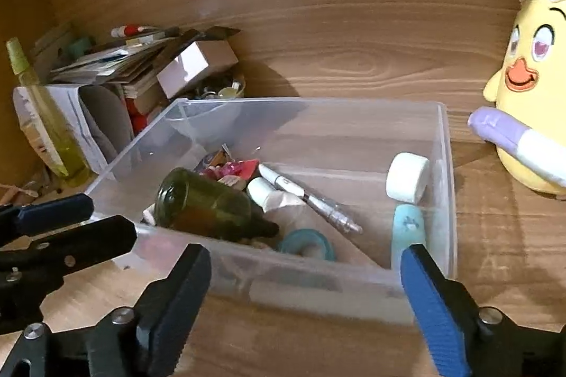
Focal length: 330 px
The real-world width of the white tape roll at (408, 178) is close to 3.3cm.
The teal tape roll at (308, 244) appears at a camera distance of 21.9cm.
The z-distance from the camera to the white tape roll at (408, 178) is 24.0cm.
